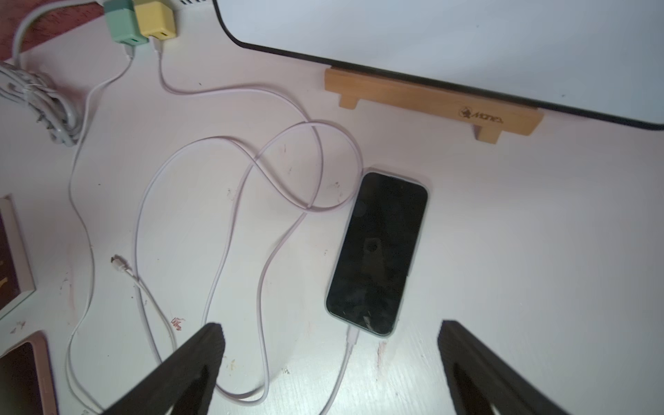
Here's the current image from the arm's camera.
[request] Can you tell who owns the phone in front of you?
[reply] No, I can't tell who owns it from this photo.
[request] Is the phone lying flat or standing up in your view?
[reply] Lying flat
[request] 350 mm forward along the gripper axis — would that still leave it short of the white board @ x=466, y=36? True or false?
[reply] false
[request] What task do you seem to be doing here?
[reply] I seem to be handling a phone and its charging cable on a table.
